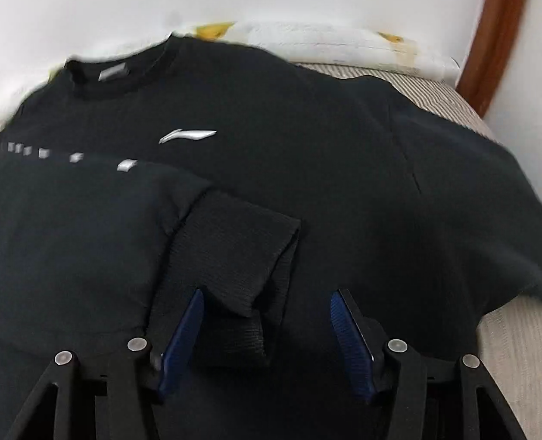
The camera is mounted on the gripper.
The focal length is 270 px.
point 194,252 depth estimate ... 143 mm
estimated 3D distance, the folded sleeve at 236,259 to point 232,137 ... 96 mm
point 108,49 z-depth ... 285 mm
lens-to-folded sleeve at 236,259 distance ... 140 mm
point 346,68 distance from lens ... 310 mm
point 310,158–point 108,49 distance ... 363 mm
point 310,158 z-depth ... 182 mm
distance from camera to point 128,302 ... 124 mm
